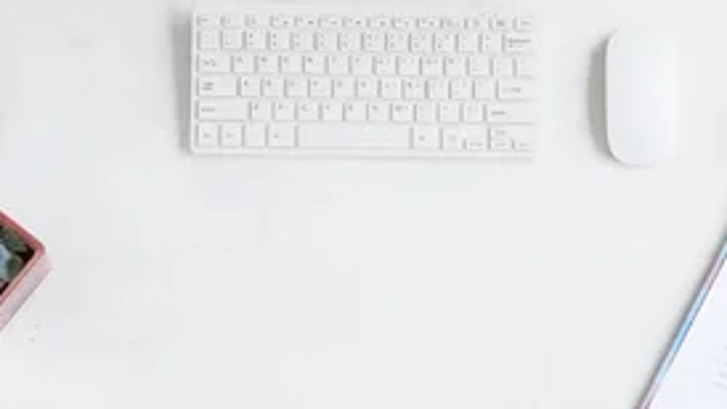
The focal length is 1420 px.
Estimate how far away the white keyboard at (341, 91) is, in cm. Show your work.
Edge pixels: (188, 80), (538, 84)
Actual span: about 26.6 cm
Span in pixels = sqrt((538 - 188)^2 + (84 - 80)^2) = 350 px
Distance from the camera = focal length * actual span / span in pixels = 1420 * 26.6 / 350 = 107.9 cm
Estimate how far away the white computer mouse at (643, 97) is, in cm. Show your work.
Edge pixels: (643, 28), (642, 167)
Actual span: about 10.6 cm
Span in pixels = sqrt((643 - 642)^2 + (167 - 28)^2) = 139 px
Distance from the camera = focal length * actual span / span in pixels = 1420 * 10.6 / 139 = 108.3 cm
